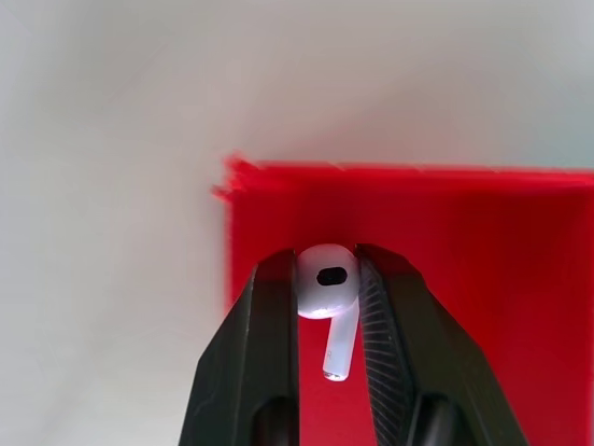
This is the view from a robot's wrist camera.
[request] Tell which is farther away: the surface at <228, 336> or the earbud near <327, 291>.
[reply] the earbud near <327, 291>
